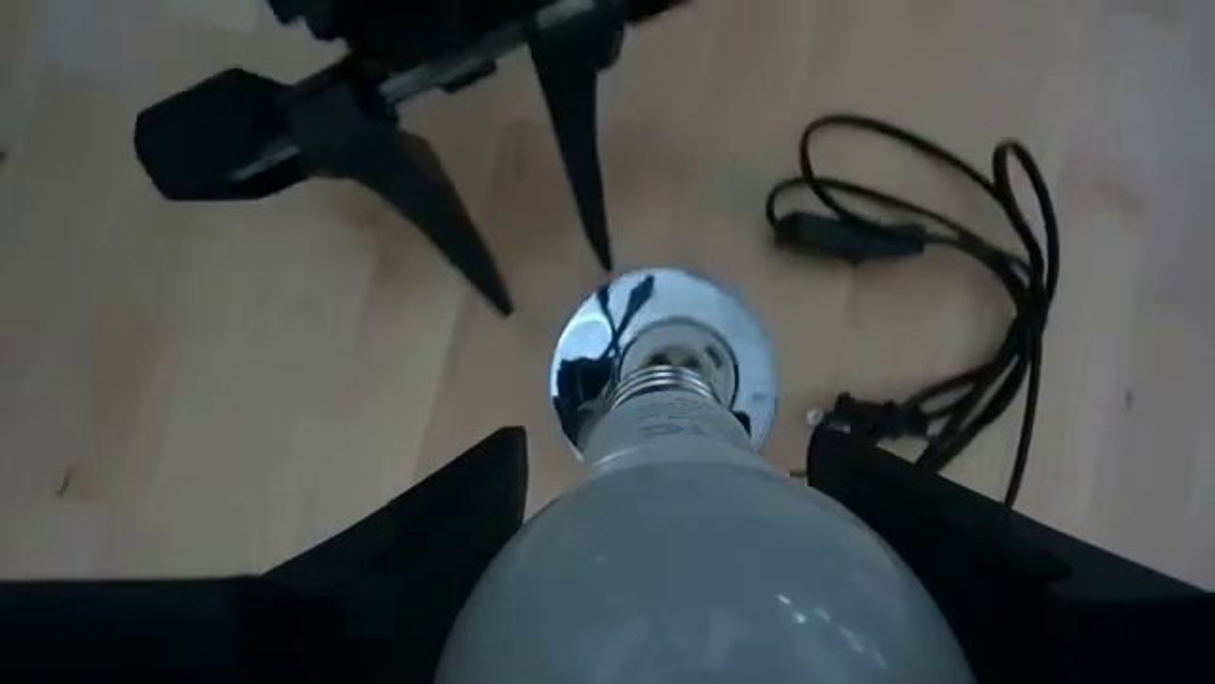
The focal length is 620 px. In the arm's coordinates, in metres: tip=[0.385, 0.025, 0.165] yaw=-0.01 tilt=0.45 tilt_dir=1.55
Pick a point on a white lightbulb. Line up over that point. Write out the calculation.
White lightbulb: at (693, 553)
Where the gripper would land: (669, 450)
Error right in the picture ≈ -0.002 m
Error up in the picture ≈ -0.006 m
Picture right, in the arm's axes = (cos(yaw), sin(yaw)) = (cos(-0.01), sin(-0.01)) = (1.000, -0.010)
Picture up, in the arm's axes = (-sin(yaw), cos(yaw)) = (0.010, 1.000)
Move = error right * picture right + error up * picture up = -0.002 * (1.000, -0.010) + (-0.006) * (0.010, 1.000) = (-0.002, -0.006) m
Goal = tip + move = (0.385, 0.025) + (-0.002, -0.006) = (0.383, 0.019) m
Distance to move = sqrt((-0.002)^2 + (-0.006)^2) = 0.006 m
Lined up to begin with (within 0.02 m)? 0.006 < 0.02, so yes
